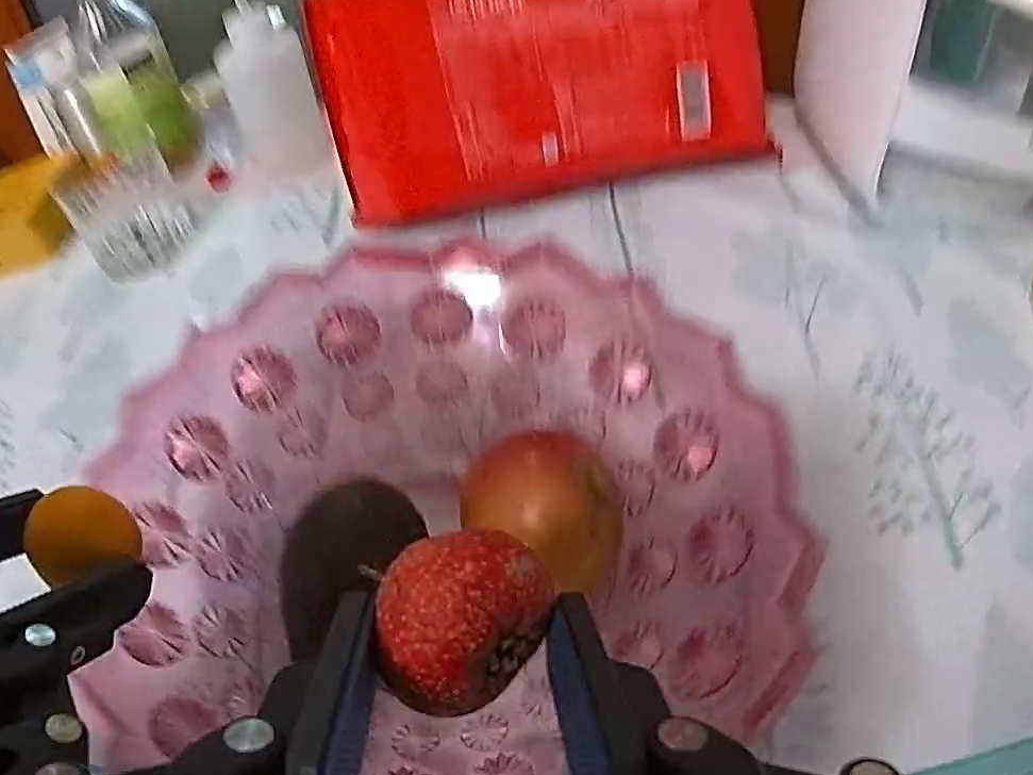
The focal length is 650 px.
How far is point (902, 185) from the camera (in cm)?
33.6
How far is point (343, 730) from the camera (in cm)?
8.5
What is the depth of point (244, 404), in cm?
27.9
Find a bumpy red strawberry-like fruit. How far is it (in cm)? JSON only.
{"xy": [464, 633], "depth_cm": 10.1}
